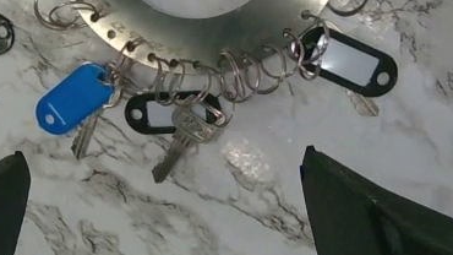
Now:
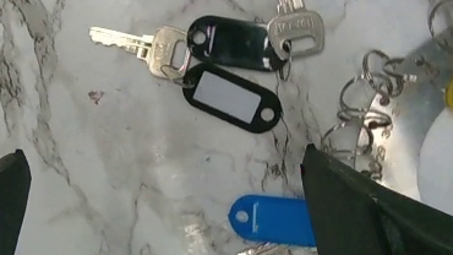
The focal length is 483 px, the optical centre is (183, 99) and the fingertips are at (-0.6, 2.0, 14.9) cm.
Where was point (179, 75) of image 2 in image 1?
out of view
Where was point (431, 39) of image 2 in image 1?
out of view
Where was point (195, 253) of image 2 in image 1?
[46, 171]
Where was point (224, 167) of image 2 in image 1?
[10, 93]
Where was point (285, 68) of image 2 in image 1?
out of view
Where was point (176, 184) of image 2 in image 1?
out of view
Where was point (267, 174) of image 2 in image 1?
[40, 74]
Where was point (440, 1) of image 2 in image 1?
out of view
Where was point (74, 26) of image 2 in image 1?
out of view
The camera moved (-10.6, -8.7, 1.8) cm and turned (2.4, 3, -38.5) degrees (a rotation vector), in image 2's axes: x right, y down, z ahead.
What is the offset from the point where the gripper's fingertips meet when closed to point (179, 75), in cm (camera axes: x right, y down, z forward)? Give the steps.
Match in image 1: out of view, so can't triangulate
Depth ≈ 23.2 cm
Right of the camera = (x - centre x) × depth / focal length = (179 - 183) × 23.2 / 483 = -0.2 cm
Down from the camera = (y - centre y) × depth / focal length = (75 - 99) × 23.2 / 483 = -1.2 cm
Offset = (right, down, depth) - fingertips = (-0.2, -1.2, 23.2) - (-0.6, 2.0, 14.9) = (0.4, -3.2, 8.3) cm
Between the fingers? no
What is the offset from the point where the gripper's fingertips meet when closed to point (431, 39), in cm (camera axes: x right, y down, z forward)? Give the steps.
Match in image 1: out of view, so can't triangulate
Depth ≈ 20.8 cm
Right of the camera = (x - centre x) × depth / focal length = (431 - 183) × 20.8 / 483 = 10.7 cm
Down from the camera = (y - centre y) × depth / focal length = (39 - 99) × 20.8 / 483 = -2.6 cm
Offset = (right, down, depth) - fingertips = (10.7, -2.6, 20.8) - (-0.6, 2.0, 14.9) = (11.3, -4.6, 5.9) cm
Between the fingers? no
